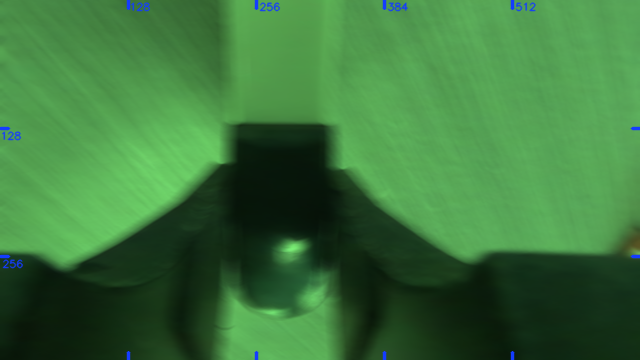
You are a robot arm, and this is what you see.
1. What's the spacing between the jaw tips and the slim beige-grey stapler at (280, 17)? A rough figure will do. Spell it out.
Sixty-one millimetres.
